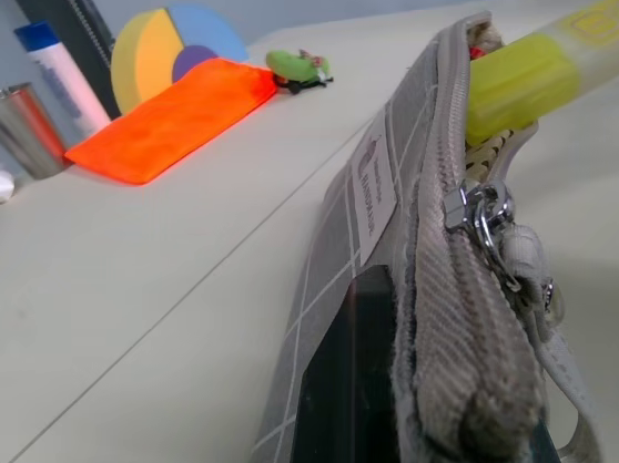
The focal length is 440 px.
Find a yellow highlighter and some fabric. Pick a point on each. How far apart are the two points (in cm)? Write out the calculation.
Yellow highlighter: pixel (546, 69), depth ~ 13.1 cm
Fabric: pixel (220, 91), depth ~ 45.9 cm
Gap across the image ~ 22.7 cm
Depth gap = 45.9 - 13.1 = 32.8 cm
Total distance = sqrt(gap across the image**2 + depth gap**2) = sqrt(22.7**2 + 32.8**2) = 39.9 cm
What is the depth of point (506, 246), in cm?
6.5
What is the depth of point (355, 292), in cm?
7.6
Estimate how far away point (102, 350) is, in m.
0.214
